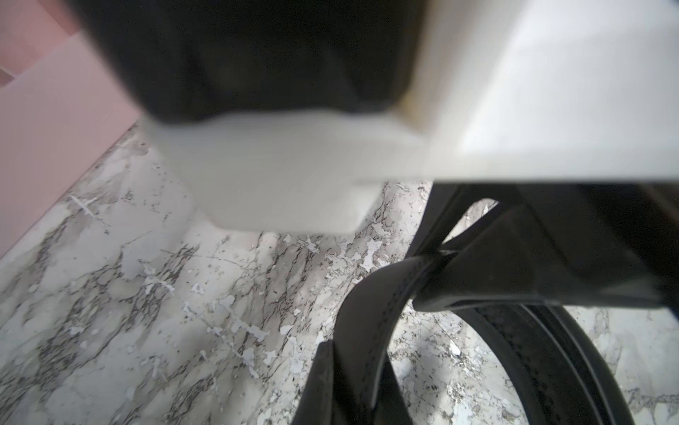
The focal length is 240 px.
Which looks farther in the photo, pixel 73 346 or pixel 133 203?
pixel 133 203

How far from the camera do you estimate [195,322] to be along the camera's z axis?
0.17 metres

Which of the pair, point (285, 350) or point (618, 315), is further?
point (618, 315)

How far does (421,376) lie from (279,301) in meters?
0.12

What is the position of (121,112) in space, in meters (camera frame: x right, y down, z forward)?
(-0.199, -0.088, 0.213)

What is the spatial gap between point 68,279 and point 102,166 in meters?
0.09

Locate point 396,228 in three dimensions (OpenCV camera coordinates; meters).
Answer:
(0.047, 0.010, 0.208)

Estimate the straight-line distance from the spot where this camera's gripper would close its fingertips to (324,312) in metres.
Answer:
0.09

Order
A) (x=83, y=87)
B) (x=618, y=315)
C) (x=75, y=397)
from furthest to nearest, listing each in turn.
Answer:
(x=618, y=315) → (x=83, y=87) → (x=75, y=397)

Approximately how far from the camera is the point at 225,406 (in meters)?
0.16

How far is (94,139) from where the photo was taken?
20.4 cm

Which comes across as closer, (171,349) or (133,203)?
(171,349)

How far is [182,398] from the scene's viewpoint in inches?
6.18

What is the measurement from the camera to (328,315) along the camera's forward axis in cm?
18.1

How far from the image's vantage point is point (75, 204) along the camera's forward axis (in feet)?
0.62

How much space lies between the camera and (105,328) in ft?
0.54

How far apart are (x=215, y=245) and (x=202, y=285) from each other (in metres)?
0.03

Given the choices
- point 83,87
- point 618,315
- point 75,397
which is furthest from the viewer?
point 618,315

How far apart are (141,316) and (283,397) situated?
11.4 centimetres

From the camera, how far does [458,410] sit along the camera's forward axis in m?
0.17

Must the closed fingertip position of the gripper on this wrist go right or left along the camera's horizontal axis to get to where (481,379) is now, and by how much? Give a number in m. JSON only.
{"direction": "right", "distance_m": 0.104}

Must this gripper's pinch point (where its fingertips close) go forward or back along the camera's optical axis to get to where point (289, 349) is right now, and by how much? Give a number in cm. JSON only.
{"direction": "forward", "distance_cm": 7.6}

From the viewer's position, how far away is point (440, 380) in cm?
17.5

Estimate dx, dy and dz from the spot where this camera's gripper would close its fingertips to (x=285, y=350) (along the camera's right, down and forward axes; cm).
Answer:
(-4.1, 4.0, 7.6)

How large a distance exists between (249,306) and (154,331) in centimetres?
6.5

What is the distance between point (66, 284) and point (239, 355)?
135 mm

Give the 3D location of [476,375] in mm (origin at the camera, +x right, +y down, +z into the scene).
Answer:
(100, 111, 178)
